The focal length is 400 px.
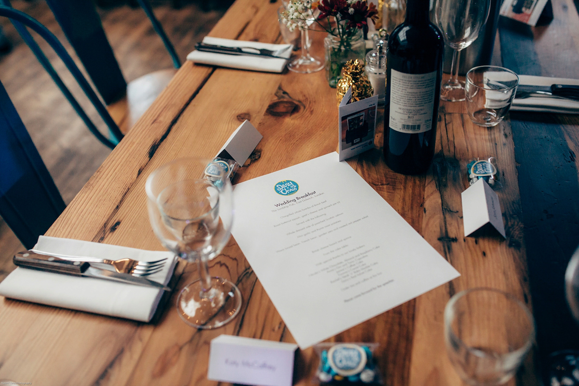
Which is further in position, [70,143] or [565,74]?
[70,143]

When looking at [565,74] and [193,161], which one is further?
[565,74]

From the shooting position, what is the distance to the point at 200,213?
645 millimetres

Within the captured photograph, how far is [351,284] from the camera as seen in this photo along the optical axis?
1.94 feet

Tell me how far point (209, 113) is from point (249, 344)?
620 millimetres

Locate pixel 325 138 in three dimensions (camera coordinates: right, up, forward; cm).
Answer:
(8, 12, 89)

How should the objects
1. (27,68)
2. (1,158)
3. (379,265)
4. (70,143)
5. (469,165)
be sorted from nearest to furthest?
(379,265)
(469,165)
(1,158)
(70,143)
(27,68)

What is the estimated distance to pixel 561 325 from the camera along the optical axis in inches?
20.8

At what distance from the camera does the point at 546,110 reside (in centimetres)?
88

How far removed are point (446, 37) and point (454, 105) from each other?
161 mm

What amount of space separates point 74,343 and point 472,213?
2.08 feet

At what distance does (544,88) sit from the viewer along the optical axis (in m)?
0.93

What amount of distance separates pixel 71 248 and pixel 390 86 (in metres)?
0.59

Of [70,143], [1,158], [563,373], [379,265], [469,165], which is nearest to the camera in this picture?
[563,373]

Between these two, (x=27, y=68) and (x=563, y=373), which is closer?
(x=563, y=373)

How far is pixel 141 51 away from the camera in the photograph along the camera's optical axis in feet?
10.5

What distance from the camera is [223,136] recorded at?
35.7 inches

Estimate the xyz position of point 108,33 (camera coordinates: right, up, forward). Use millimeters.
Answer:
(-1562, 1383, 3479)

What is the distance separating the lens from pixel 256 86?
42.2 inches

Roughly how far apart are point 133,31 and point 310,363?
3.67 meters

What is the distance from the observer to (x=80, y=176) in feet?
7.00

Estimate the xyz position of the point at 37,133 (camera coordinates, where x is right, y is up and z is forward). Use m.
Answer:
(-1.53, 0.36, 2.45)

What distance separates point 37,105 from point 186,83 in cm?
214
